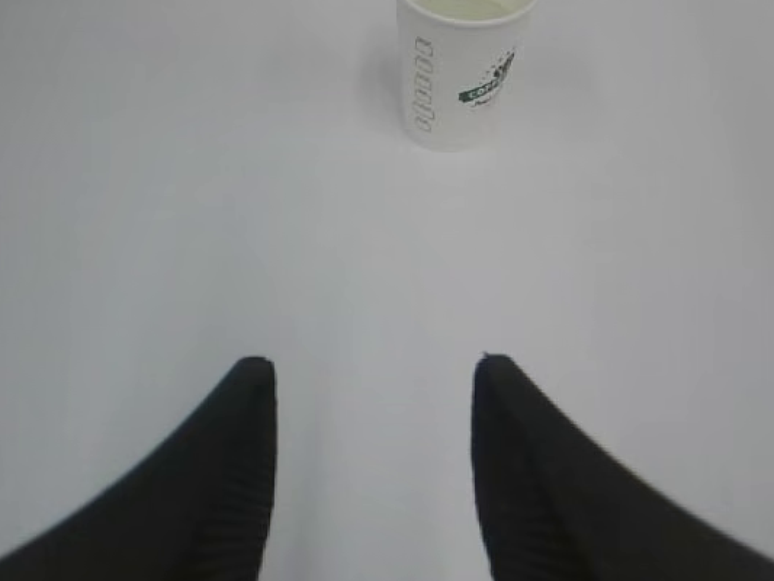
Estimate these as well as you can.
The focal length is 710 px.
- Along the gripper's pointing direction, would the paper cup located at column 465, row 41 lie beyond a 10 cm advance?
- Yep
- Which direction and how far sideways to align the fingertips with the paper cup located at column 465, row 41, in centimeters? Round it.
- Right by 5 cm
- need the TCP aimed at the paper cup located at column 465, row 41, camera frame up or down?
- Up
